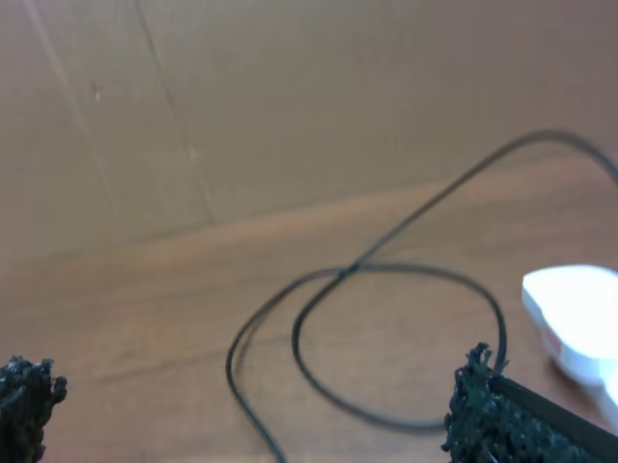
Input: How far in the gripper's pointing direction does the white plastic power strip near (607, 340) lie beyond the fingertips in cm? Answer in JSON.
Output: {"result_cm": 11.4}
Input: sideways move needed to align with the white plastic power strip near (607, 340) in cm? Answer in JSON. Positive means right.
Output: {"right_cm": 19.6}
